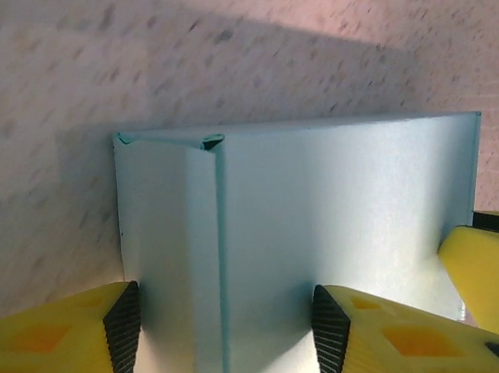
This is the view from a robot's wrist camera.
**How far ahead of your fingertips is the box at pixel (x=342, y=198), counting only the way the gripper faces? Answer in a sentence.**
The along-axis distance from the fingertips to the box works out to 2.0 cm.

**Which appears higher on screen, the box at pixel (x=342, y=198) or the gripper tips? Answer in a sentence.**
In the picture, the box at pixel (x=342, y=198) appears higher than the gripper tips.

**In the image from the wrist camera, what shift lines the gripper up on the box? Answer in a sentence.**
Aligning the claw with the box in the gripper frame takes 3.2 cm to the right and 2.0 cm up.

